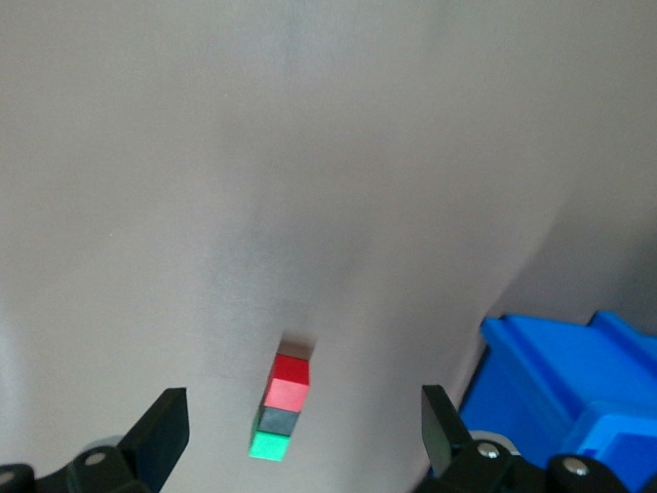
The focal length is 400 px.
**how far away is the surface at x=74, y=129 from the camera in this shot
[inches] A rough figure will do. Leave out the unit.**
12

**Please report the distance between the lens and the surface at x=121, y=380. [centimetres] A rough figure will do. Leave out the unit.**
40

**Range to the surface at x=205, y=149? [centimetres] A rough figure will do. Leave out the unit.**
31

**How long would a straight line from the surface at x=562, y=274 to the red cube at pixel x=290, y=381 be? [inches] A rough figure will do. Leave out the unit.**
11

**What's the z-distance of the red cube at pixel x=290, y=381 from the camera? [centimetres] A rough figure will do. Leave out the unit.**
37

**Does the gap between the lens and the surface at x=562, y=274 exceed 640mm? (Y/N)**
N

